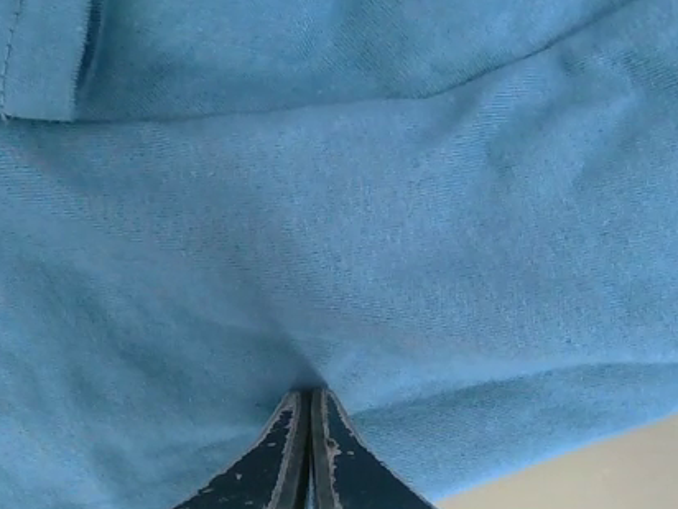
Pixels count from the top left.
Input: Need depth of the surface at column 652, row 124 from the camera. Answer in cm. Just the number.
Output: 13.9
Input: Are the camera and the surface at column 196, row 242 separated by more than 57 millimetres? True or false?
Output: true
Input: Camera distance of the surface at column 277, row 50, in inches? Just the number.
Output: 5.2
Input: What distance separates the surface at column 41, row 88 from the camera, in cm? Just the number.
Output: 12.5
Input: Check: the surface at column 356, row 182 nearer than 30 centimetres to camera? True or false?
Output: true
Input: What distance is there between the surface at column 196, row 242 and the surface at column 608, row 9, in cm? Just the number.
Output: 9.7
